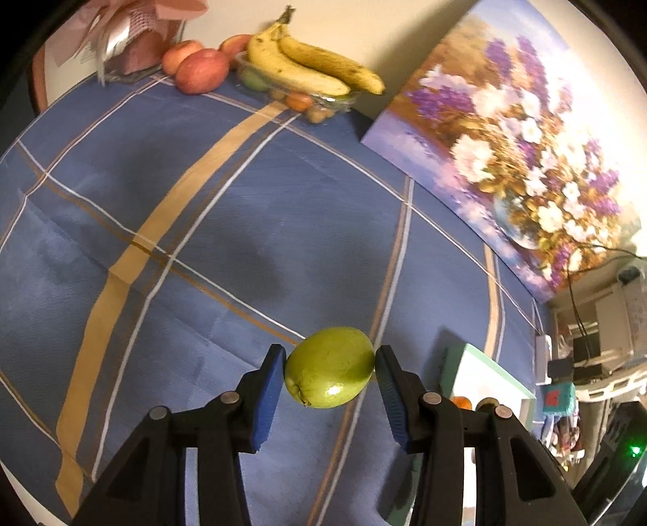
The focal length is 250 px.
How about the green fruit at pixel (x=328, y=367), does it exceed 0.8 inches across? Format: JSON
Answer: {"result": true}
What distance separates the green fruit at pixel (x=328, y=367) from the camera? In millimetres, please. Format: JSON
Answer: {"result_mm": 103}
